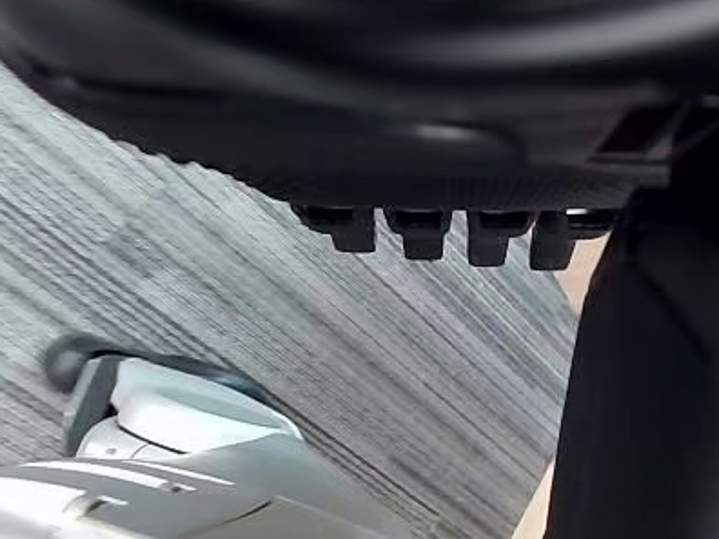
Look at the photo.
I'm trying to figure out how much farther back pixel column 57, row 367 is than pixel column 531, row 169. Any idea? Answer in centimetres.
=> Roughly 47.6 centimetres.
I'd like the distance from the camera to pixel column 507, row 231. Answer in centimetres.
=> I'd say 12.5 centimetres.
Estimate the camera's range to pixel column 480, row 178. Answer in centimetres.
=> Roughly 6.2 centimetres.
Which has the lower depth value, pixel column 200, row 320 or pixel column 151, row 93?
=> That's pixel column 151, row 93.
Determine the distance from pixel column 68, row 126 to pixel column 151, row 93. Answer in centimetres.
=> roughly 55.5 centimetres
Need depth of pixel column 68, row 126 from the camera. Answer in centimetres.
=> It's 54.5 centimetres away.
How far from pixel column 507, row 231 is pixel column 531, row 169? Answer in centimetres.
=> Straight line: 7.1 centimetres.
Between pixel column 480, row 178 and pixel column 200, row 320, how far is it? Answer in centimetres.
=> It's about 54.4 centimetres.
